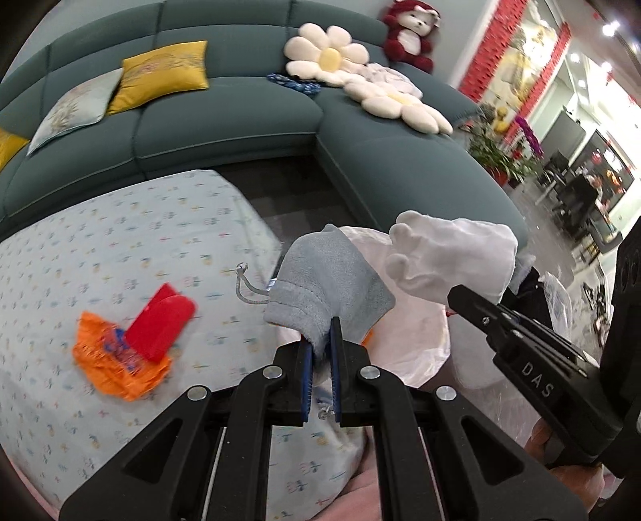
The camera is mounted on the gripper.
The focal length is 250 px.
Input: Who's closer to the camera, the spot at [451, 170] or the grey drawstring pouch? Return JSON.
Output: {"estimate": "grey drawstring pouch"}
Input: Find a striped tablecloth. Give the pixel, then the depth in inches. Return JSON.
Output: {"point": null, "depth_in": null}
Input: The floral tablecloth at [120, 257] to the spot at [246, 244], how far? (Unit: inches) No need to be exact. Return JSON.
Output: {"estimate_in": 8}
